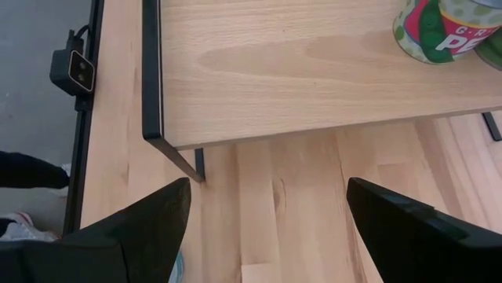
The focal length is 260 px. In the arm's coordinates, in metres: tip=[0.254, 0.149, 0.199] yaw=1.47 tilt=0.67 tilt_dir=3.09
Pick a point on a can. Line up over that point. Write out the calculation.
Can: at (441, 27)
Where the gripper would land: (264, 211)
Gap right in the picture ≈ 0.122 m
Gap up in the picture ≈ 0.116 m
Picture right, in the arm's axes = (cos(yaw), sin(yaw)) = (cos(1.47), sin(1.47)) = (0.101, 0.995)
Picture up, in the arm's axes = (-sin(yaw), cos(yaw)) = (-0.995, 0.101)
Move = gap right · picture right + gap up · picture up = 0.122 · (0.101, 0.995) + 0.116 · (-0.995, 0.101) = (-0.103, 0.133) m
Target = tip + move = (0.254, 0.149) + (-0.103, 0.133) = (0.151, 0.282) m
Length of the move = √((-0.103)² + 0.133²) = 0.168 m
Lined up already (within 0.02 m)? 0.168 ≥ 0.02, so no
